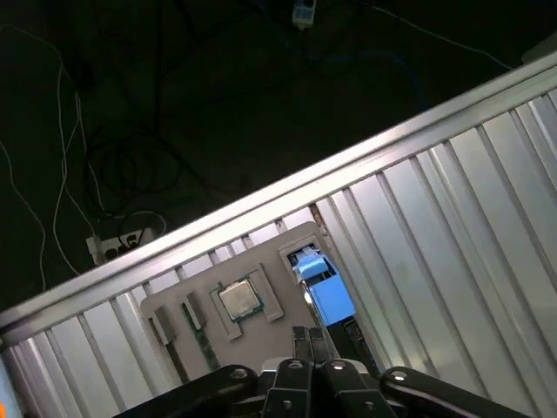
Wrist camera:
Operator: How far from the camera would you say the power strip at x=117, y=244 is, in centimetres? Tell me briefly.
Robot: Relative to the camera, the power strip at x=117, y=244 sits at a depth of 116.9 centimetres.
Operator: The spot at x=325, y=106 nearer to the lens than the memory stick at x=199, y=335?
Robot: no
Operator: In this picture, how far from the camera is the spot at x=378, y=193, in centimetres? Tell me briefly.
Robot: The estimated depth of the spot at x=378, y=193 from the camera is 36.9 centimetres.
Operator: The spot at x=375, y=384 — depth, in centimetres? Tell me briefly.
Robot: The depth of the spot at x=375, y=384 is 10.3 centimetres.
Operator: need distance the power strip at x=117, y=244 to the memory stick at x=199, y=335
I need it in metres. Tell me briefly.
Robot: The distance from the power strip at x=117, y=244 to the memory stick at x=199, y=335 is 0.953 metres.
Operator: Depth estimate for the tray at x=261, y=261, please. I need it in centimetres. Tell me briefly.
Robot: Relative to the camera, the tray at x=261, y=261 sits at a depth of 36.0 centimetres.
